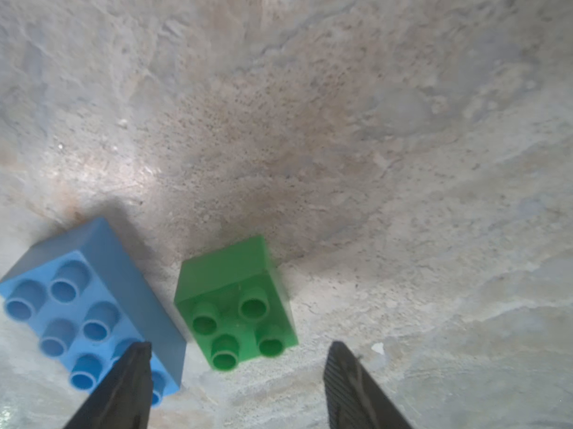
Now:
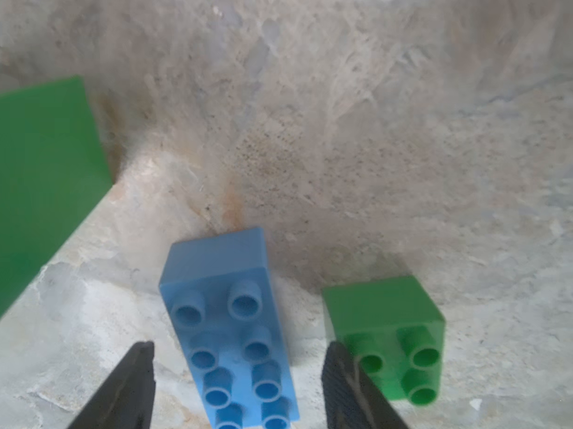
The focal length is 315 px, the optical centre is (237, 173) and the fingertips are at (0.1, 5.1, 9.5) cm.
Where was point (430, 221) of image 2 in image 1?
[255, 178]
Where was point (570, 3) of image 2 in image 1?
out of view
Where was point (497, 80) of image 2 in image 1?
[261, 31]
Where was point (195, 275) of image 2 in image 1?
[23, 271]
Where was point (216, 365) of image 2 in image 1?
[69, 351]
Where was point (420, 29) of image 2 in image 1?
[168, 0]
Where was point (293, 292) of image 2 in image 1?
[157, 271]
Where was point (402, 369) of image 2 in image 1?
[248, 326]
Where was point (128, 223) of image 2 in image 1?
out of view
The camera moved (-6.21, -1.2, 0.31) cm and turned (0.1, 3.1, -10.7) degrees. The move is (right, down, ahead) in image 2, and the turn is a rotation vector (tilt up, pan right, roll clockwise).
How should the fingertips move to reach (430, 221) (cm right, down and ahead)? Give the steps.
Match in image 1: (255, 178)
Lens distortion: small
Corrected for the turn = (255, 178) rotated by (-0.1, -3.1, 10.7) degrees = (237, 180)
Parallax in x = 237 − 430 = -193 px
Pixels from centre = 237 − 237 = 0 px
Depth = (focal length × move right − pixels from centre × move ahead) / parallax = (315 × (-6.21) − 0 × 0.31) / (-193) = (-1956.15 − 0) / (-193) = -1956.15 / (-193) = 10.1 cm
Right of the camera ≈ 6.2 cm
Down from the camera ≈ 1.4 cm
Offset = (right, down, depth) − fingertips = (6.2, 1.4, 10.1) − (0.1, 5.1, 9.5) = (6.1, -3.7, 0.6) cm
Would closing now pinch that exact spot? no
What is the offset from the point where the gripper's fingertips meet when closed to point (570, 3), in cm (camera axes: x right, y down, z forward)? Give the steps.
Match in image 1: out of view, so can't triangulate
Depth by eye ≈ 7.9 cm
Right of the camera ≈ 8.4 cm
Down from the camera ≈ -4.0 cm
Offset = (right, down, depth) − fingertips = (8.4, -4.0, 7.9) − (0.1, 5.1, 9.5) = (8.3, -9.1, -1.6) cm
Would closing now pinch that exact spot? no
